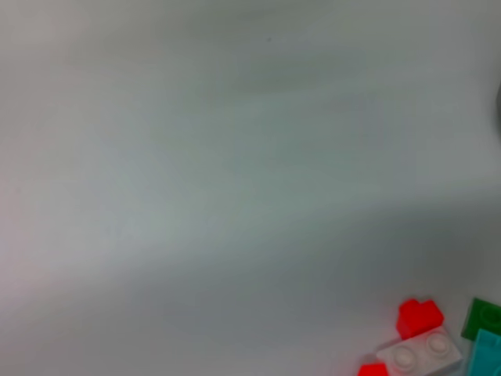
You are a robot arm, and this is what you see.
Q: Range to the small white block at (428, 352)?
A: about 0.197 meters
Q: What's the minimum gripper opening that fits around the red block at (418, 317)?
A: about 0.018 meters
